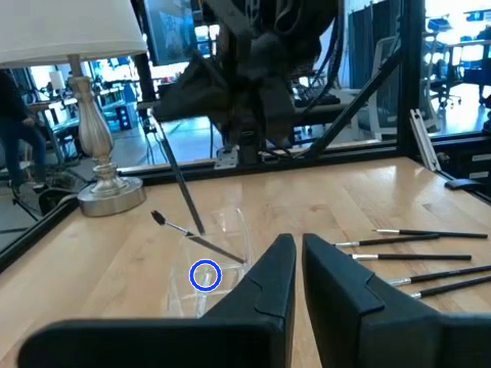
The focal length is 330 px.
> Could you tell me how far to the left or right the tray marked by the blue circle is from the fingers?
left 8.2 centimetres
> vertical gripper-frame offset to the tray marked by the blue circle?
down 19.1 centimetres
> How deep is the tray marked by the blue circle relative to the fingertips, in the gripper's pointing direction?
about 25.7 centimetres
